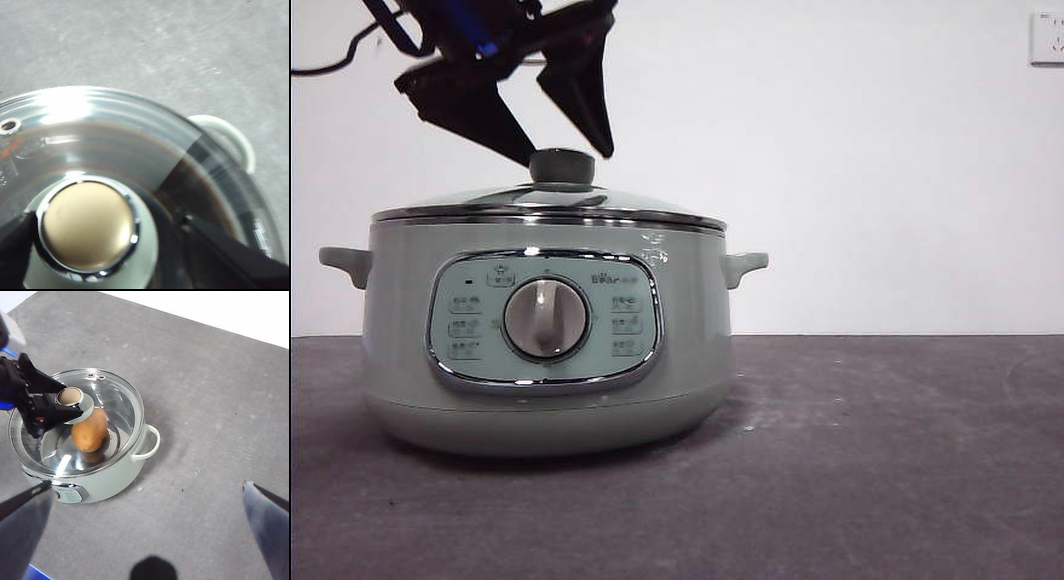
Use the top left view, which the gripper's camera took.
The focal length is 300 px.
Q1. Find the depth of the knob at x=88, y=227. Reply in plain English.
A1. The knob at x=88, y=227 has a depth from the camera of 0.126 m.

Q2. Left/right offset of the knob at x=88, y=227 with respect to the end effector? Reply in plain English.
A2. Centering the tool tip on the knob at x=88, y=227 calls for a sideways translation of 0.007 m left.

